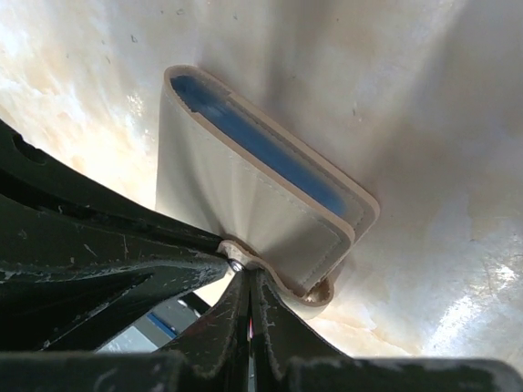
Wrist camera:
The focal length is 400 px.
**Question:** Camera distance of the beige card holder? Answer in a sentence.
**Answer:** The beige card holder sits about 120 mm away.

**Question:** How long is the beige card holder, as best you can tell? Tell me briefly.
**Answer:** Best guess, 73 mm.

